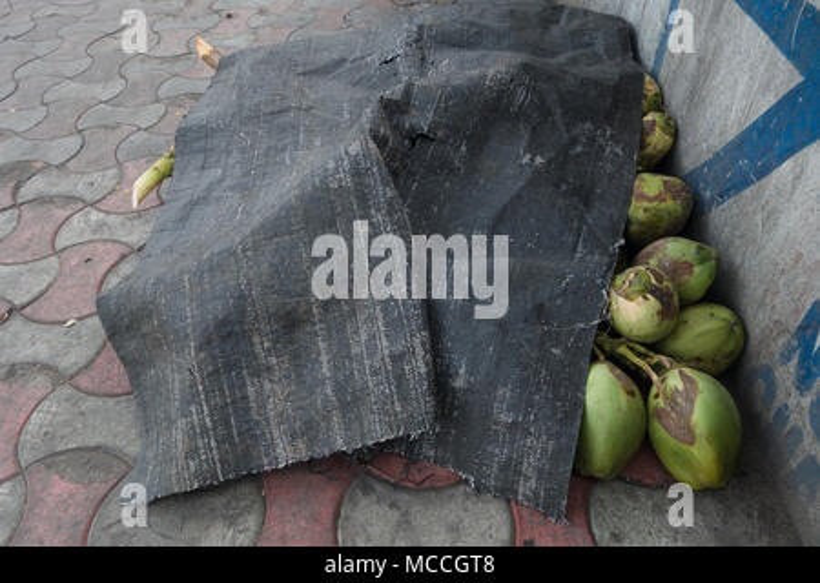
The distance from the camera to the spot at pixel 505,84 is 1.58 m.
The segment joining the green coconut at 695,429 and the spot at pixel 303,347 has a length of 0.69 m.
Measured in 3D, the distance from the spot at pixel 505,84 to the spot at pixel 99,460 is 1.12 m.
